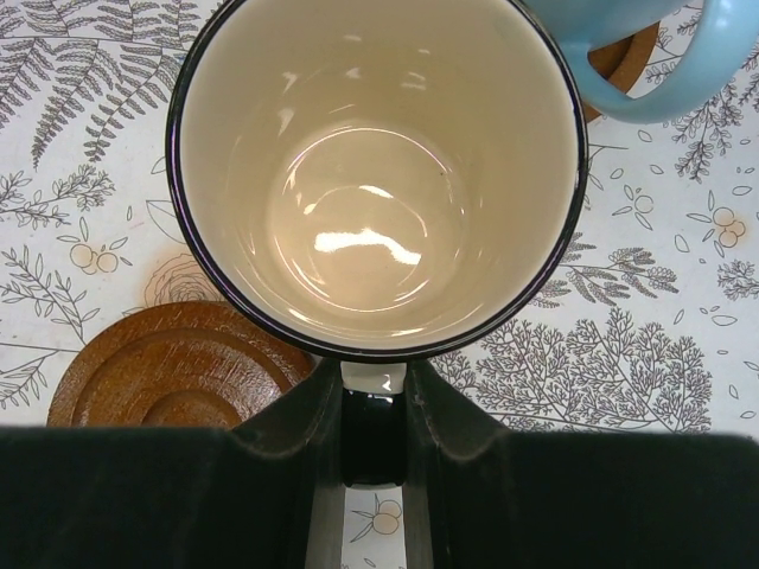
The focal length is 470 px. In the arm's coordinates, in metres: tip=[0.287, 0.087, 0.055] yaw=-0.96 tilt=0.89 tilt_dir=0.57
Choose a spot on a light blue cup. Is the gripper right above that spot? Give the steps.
Light blue cup: at (584, 26)
Spot straight below the gripper: (375, 349)
Error right in the picture ≈ 0.066 m
Error up in the picture ≈ 0.104 m
Picture right, in the arm's axes = (cos(yaw), sin(yaw)) = (cos(-0.96), sin(-0.96)) = (0.574, -0.819)
Picture up, in the arm's axes = (-sin(yaw), cos(yaw)) = (0.819, 0.574)
Move = error right * picture right + error up * picture up = 0.066 * (0.574, -0.819) + 0.104 * (0.819, 0.574) = (0.123, 0.006) m
New position = tip + move = (0.287, 0.087) + (0.123, 0.006) = (0.410, 0.093) m
Distance to move = sqrt(0.123^2 + 0.006^2) = 0.123 m
Lined up (within 0.02 m)? 0.123 >= 0.02, so no
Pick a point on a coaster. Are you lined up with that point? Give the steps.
Coaster: at (183, 364)
Spot straight below the gripper: (375, 349)
Error right in the picture ≈ -0.072 m
Error up in the picture ≈ -0.009 m
Picture right, in the arm's axes = (cos(yaw), sin(yaw)) = (cos(-0.96), sin(-0.96)) = (0.574, -0.819)
Picture up, in the arm's axes = (-sin(yaw), cos(yaw)) = (0.819, 0.574)
Move = error right * picture right + error up * picture up = -0.072 * (0.574, -0.819) + (-0.009) * (0.819, 0.574) = (-0.049, 0.054) m
New position = tip + move = (0.287, 0.087) + (-0.049, 0.054) = (0.238, 0.141) m
Distance to move = sqrt((-0.049)^2 + 0.054^2) = 0.073 m
Lined up (within 0.02 m)? 0.073 >= 0.02, so no
